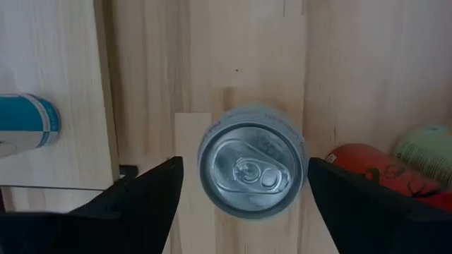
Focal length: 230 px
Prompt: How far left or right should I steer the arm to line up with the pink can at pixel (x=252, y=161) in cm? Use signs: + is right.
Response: 0.3

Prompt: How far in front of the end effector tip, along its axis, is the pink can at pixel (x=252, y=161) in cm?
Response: 1.0

